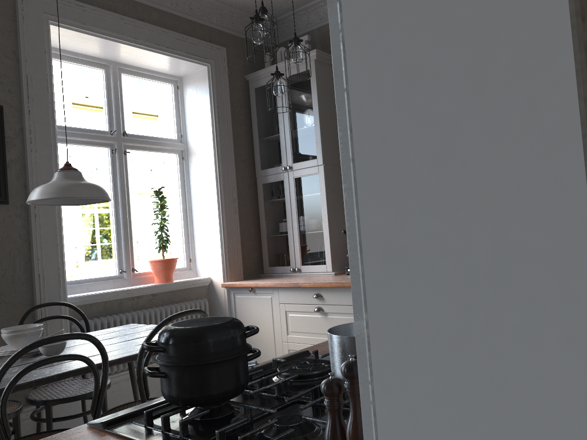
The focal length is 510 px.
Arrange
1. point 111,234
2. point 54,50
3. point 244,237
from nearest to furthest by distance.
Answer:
point 54,50
point 244,237
point 111,234

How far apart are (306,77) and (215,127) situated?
91cm

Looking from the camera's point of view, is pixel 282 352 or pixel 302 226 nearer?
pixel 282 352

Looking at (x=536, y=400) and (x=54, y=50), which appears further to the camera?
(x=54, y=50)

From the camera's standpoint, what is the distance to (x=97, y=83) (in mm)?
7904

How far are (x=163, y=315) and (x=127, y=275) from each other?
1.47 feet

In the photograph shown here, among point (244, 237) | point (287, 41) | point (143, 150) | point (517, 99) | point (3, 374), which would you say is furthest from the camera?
point (287, 41)

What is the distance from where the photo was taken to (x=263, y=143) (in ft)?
15.4

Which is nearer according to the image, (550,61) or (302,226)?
(550,61)

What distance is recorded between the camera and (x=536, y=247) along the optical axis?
33 centimetres

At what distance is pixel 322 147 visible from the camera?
4272 millimetres

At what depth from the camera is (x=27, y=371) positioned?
174cm

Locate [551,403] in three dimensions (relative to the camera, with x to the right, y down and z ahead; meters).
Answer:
(0.15, 0.12, 0.32)

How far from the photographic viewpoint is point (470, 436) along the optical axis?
36 centimetres

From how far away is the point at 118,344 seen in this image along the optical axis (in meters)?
2.55

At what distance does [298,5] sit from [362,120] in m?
4.62

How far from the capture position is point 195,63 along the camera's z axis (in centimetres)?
438

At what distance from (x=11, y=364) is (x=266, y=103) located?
3411 mm

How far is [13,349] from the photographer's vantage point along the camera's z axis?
2500 mm

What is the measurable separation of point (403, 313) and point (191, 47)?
438 cm

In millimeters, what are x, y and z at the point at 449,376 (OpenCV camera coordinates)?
(96, 113, 365)

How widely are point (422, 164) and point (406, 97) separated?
52mm

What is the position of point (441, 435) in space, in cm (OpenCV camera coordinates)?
(9, 16, 37)
